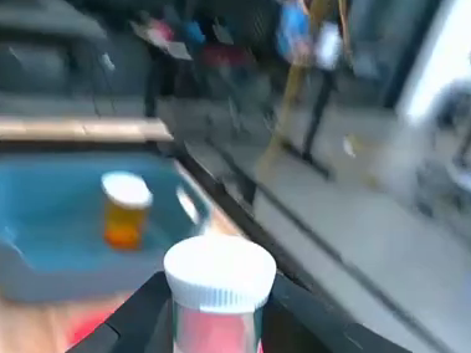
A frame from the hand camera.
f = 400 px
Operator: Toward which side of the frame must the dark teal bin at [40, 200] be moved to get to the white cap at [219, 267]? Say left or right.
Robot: right
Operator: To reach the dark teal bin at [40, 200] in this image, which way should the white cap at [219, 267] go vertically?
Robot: up
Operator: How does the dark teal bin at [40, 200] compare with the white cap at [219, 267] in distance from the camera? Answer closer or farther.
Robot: farther
